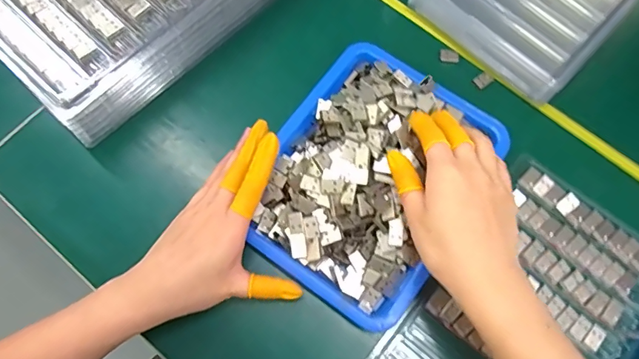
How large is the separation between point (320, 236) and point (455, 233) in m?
0.114

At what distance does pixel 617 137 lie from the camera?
55.1 centimetres

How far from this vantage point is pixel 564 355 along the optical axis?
0.266 meters

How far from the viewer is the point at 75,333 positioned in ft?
1.081

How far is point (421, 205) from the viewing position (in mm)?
325

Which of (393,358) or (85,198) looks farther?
(85,198)

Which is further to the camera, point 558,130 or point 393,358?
point 558,130

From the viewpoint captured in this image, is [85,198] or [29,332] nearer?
[29,332]

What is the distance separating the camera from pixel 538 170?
410 millimetres

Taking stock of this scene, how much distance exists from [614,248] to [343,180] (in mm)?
242

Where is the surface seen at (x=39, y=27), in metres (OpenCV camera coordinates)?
(-0.237, -0.128, 0.382)

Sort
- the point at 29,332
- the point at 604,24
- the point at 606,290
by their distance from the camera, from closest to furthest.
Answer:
the point at 29,332, the point at 606,290, the point at 604,24

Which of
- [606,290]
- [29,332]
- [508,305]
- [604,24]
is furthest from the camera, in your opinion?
[604,24]

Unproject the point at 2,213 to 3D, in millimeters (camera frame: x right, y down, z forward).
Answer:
(-1066, 115, 1518)

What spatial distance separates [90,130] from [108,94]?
0.134 feet

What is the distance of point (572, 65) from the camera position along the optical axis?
41.1 cm

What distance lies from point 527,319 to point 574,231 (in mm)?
159

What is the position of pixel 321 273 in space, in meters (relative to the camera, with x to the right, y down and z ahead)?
(0.001, 0.080, 0.383)

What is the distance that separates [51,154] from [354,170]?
29.6cm

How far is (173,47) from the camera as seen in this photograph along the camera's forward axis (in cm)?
41.3

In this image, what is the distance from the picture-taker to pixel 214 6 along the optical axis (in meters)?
0.417

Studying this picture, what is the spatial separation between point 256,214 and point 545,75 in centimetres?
29.4

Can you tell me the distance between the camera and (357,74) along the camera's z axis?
42.6cm
